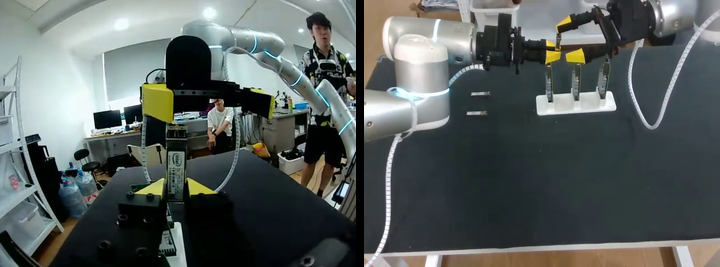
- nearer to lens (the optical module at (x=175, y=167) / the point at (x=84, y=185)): optical module at (x=175, y=167)
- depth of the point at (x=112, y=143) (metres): 3.09
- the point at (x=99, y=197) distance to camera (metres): 0.45
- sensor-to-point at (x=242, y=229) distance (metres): 0.25
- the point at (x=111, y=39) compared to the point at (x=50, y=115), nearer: point at (x=50, y=115)
